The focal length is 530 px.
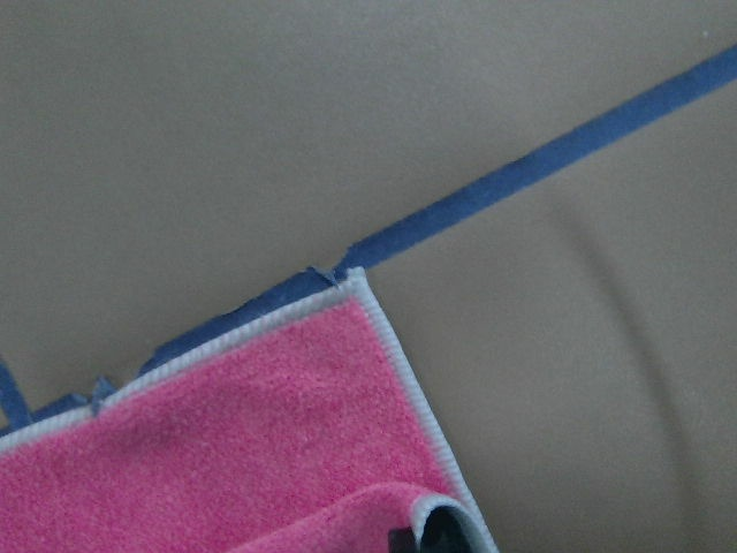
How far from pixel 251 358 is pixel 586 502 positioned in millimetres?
129

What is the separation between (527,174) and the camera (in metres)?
0.182

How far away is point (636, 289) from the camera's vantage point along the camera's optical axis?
0.600ft

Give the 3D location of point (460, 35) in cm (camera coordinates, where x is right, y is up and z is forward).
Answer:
(3.1, 8.2, 18.1)

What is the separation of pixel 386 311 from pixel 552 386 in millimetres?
64

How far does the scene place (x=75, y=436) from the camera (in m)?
0.193

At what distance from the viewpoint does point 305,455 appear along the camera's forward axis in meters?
0.191

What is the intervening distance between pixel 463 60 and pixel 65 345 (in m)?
0.177

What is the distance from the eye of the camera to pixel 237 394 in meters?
0.190

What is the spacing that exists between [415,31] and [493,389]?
127 mm

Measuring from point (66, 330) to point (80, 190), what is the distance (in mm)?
52

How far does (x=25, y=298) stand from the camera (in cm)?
19.7

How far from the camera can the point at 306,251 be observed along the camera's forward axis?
190 millimetres

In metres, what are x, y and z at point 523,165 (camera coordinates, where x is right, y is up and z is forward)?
(0.052, 0.037, 0.182)

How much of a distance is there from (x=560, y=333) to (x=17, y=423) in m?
0.203

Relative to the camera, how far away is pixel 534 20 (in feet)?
0.589

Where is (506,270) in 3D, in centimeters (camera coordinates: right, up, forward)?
(4.7, 0.2, 18.5)

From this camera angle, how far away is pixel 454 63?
0.597ft
